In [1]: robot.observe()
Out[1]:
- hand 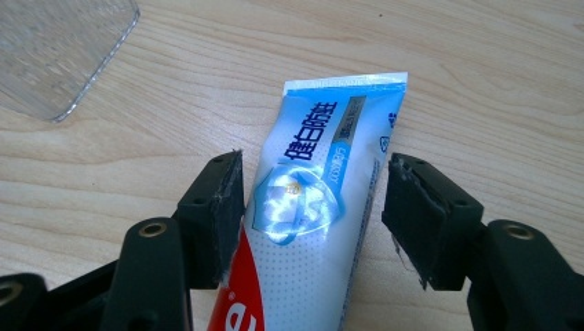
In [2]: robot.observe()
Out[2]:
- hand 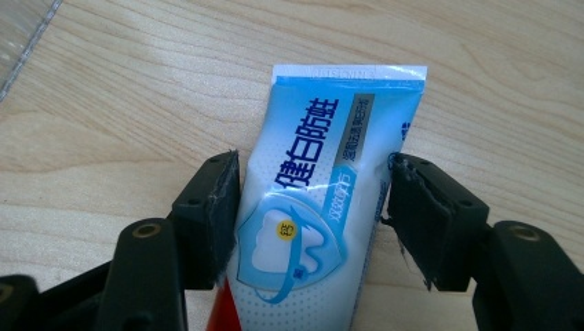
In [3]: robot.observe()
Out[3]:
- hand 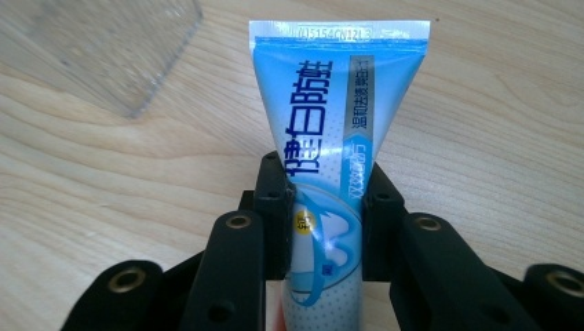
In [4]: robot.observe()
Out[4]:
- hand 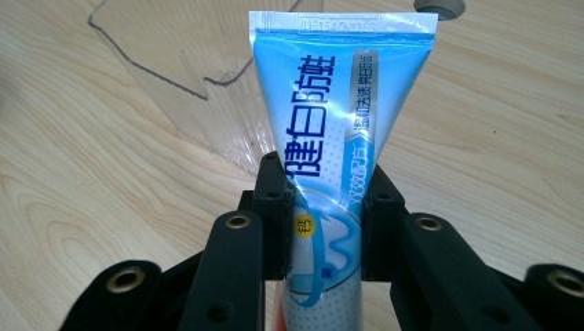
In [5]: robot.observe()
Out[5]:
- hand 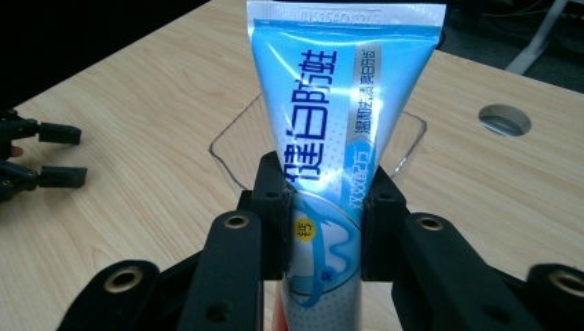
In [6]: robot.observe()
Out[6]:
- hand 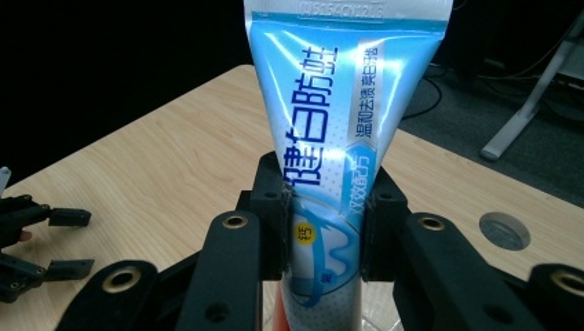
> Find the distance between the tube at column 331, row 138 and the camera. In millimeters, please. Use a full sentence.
The tube at column 331, row 138 appears at a camera distance of 82 mm.
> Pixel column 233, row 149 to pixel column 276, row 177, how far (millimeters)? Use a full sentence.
The segment joining pixel column 233, row 149 and pixel column 276, row 177 has a length of 379 mm.
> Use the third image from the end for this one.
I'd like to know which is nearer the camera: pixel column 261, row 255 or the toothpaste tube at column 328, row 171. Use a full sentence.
For pixel column 261, row 255 versus the toothpaste tube at column 328, row 171, closer to the camera is pixel column 261, row 255.
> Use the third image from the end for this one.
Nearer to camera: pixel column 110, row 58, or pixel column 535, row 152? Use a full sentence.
Of pixel column 535, row 152 and pixel column 110, row 58, the one nearer the lens is pixel column 535, row 152.
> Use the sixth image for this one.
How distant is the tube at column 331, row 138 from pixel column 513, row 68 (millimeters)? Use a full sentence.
Going straight from pixel column 513, row 68 to the tube at column 331, row 138 covers 1982 mm.
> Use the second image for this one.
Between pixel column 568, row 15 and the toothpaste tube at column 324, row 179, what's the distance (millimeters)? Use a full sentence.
Pixel column 568, row 15 and the toothpaste tube at column 324, row 179 sit about 154 mm from each other.
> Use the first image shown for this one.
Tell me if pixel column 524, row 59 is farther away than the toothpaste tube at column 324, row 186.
Yes
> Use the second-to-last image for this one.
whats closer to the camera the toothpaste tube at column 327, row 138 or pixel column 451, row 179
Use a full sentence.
Measured from the camera, the closer of the toothpaste tube at column 327, row 138 and pixel column 451, row 179 is the toothpaste tube at column 327, row 138.
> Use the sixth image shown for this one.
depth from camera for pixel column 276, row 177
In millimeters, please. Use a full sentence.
Pixel column 276, row 177 appears at a camera distance of 86 mm.
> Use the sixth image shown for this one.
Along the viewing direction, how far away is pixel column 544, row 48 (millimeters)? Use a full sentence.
The range from the camera to pixel column 544, row 48 is 1419 mm.
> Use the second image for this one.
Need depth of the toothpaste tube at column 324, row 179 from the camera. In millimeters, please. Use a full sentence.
The distance from the camera to the toothpaste tube at column 324, row 179 comes out to 90 mm.
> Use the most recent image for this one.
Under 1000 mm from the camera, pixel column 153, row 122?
Yes
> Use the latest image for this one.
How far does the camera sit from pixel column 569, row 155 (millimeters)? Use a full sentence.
The distance between the lens and pixel column 569, row 155 is 1221 mm.
